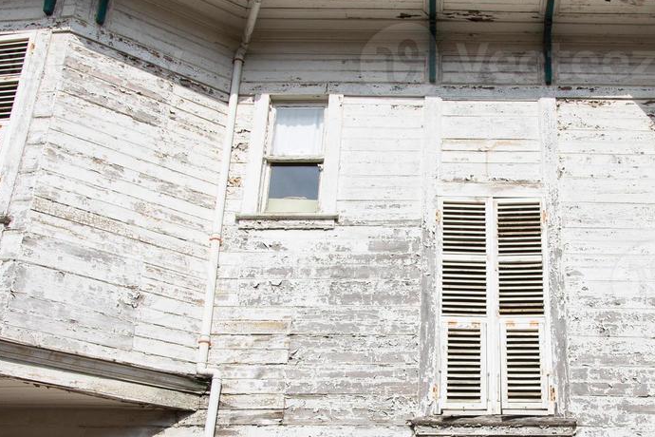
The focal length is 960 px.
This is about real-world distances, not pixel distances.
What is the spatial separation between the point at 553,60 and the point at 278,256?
3771mm

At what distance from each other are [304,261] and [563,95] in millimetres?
3377

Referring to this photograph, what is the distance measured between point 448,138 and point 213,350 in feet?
10.8

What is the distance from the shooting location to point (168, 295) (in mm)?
9211

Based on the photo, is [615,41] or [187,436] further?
[615,41]

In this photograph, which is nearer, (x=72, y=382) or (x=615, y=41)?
(x=72, y=382)

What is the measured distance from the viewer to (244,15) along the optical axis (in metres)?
10.8

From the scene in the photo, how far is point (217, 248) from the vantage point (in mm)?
9572

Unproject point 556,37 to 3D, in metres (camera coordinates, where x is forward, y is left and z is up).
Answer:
(10.67, -2.55, 2.01)

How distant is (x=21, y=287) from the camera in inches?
339

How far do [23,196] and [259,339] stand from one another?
8.00 ft

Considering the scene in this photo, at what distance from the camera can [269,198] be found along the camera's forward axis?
33.2 ft

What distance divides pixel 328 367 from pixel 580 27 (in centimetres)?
476

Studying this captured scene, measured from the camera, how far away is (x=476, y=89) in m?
10.5

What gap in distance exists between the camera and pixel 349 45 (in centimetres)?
1090

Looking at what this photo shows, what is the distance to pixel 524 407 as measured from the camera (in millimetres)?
8485

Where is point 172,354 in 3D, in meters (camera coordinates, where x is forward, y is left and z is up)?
(8.97, 1.40, -1.25)

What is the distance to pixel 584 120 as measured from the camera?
10117 millimetres

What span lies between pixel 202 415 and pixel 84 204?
88.5 inches

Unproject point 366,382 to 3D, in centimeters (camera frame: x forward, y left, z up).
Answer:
(876, -36, -150)
